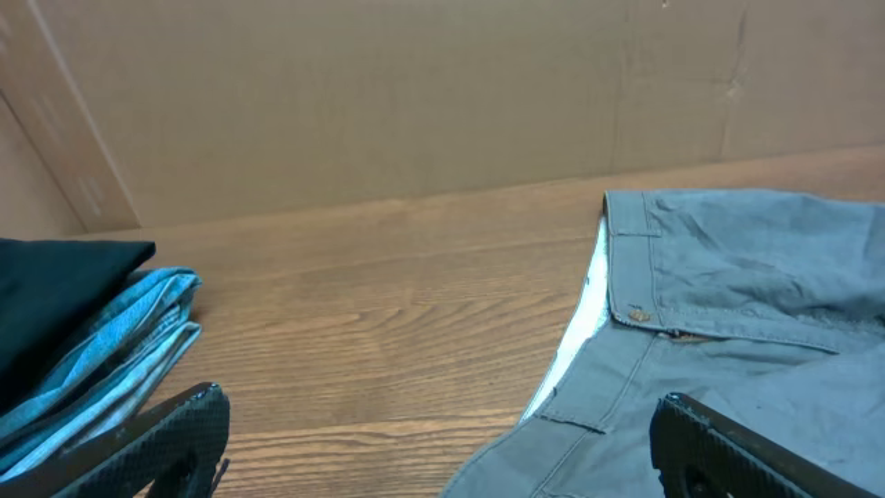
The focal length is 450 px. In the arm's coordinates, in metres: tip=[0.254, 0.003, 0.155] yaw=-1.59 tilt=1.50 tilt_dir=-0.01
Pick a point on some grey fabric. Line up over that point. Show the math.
Grey fabric: at (744, 327)
Where the gripper would land: below the image
Offset right in the image ≈ 0.205 m
Offset up in the image ≈ 0.191 m
Image right, in the arm's axes = (cos(yaw), sin(yaw)) = (cos(-1.59), sin(-1.59)) = (-0.019, -1.000)
Image up, in the arm's axes = (-sin(yaw), cos(yaw)) = (1.000, -0.019)
Move = offset right * image right + offset up * image up = 0.205 * (-0.019, -1.000) + 0.191 * (1.000, -0.019) = (0.187, -0.209) m
Target = tip + move = (0.254, 0.003) + (0.187, -0.209) = (0.441, -0.206) m
Distance to move = sqrt(0.187^2 + (-0.209)^2) = 0.280 m
Lined up to begin with (within 0.02 m)? 0.280 >= 0.02, so no
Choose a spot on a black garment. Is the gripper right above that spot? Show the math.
Black garment: at (62, 277)
Where the gripper would land: below the image
Offset right in the image ≈ -0.288 m
Offset up in the image ≈ 0.203 m
Image right, in the arm's axes = (cos(yaw), sin(yaw)) = (cos(-1.59), sin(-1.59)) = (-0.019, -1.000)
Image up, in the arm's axes = (-sin(yaw), cos(yaw)) = (1.000, -0.019)
Move = offset right * image right + offset up * image up = -0.288 * (-0.019, -1.000) + 0.203 * (1.000, -0.019) = (0.208, 0.284) m
Target = tip + move = (0.254, 0.003) + (0.208, 0.284) = (0.462, 0.287) m
Distance to move = sqrt(0.208^2 + 0.284^2) = 0.352 m
Lined up (within 0.02 m)? 0.352 >= 0.02, so no
